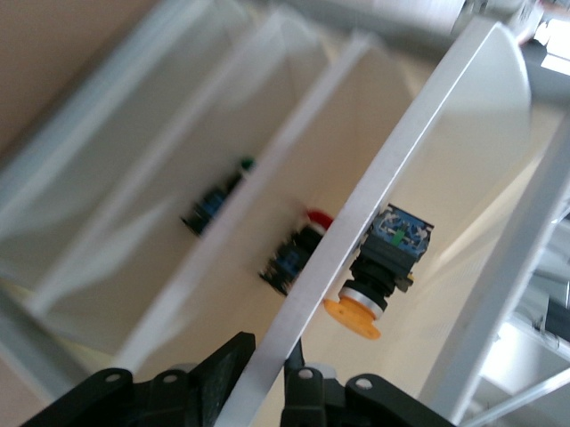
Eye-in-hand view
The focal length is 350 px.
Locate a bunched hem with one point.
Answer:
I don't see the bunched hem anywhere in the frame.
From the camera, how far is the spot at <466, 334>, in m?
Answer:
The spot at <466, 334> lies at roughly 0.141 metres from the camera.
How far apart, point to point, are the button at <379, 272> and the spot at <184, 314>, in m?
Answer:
The real-world distance between the button at <379, 272> and the spot at <184, 314> is approximately 0.113 metres.
